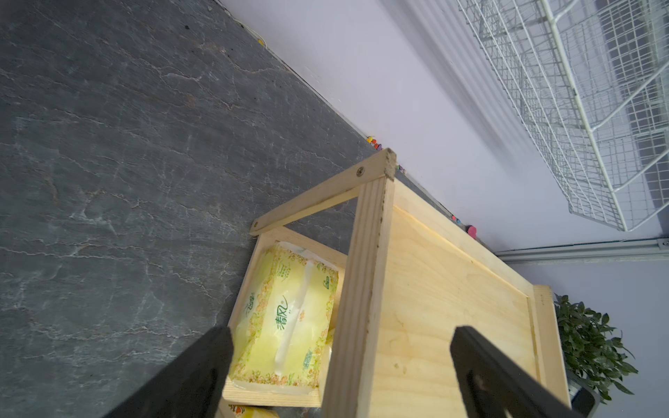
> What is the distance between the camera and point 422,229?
The depth is 17.6 cm.
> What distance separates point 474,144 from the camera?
The depth is 48.4 cm.
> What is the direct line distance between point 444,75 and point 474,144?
Around 16.5 cm.
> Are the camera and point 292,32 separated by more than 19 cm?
Yes
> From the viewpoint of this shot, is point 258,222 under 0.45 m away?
Yes
